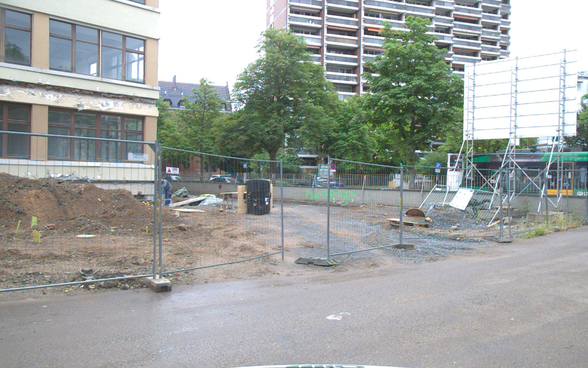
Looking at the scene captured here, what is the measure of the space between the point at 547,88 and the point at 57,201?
64.6 ft

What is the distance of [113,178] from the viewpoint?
86.8ft

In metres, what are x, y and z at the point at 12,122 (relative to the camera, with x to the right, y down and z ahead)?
(-13.48, -2.63, 23.26)

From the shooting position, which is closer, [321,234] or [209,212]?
[321,234]

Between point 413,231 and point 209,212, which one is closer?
point 413,231

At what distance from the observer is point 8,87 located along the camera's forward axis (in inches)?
905

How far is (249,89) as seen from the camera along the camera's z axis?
37.8 meters

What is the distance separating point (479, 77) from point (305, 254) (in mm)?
16363

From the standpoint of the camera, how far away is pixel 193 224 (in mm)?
16916

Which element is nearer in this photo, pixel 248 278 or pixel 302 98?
pixel 248 278

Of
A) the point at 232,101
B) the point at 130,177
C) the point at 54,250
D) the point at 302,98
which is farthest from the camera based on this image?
the point at 232,101

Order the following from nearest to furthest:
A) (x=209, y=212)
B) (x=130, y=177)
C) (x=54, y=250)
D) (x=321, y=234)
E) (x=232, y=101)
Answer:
(x=54, y=250) → (x=321, y=234) → (x=209, y=212) → (x=130, y=177) → (x=232, y=101)

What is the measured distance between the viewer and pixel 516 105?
22388mm

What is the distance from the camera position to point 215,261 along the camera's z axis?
376 inches

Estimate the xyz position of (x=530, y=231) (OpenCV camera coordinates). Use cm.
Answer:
(731, 151, 1561)

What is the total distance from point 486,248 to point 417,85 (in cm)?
1812

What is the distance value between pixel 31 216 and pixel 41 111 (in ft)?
39.5

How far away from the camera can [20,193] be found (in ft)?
46.5

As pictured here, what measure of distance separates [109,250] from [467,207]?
15.4 meters

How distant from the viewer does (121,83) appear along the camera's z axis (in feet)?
87.4

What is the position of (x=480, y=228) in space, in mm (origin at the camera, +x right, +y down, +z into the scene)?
(6152, 1516, 16758)

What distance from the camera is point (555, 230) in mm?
16382

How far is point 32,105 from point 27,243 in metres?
15.4
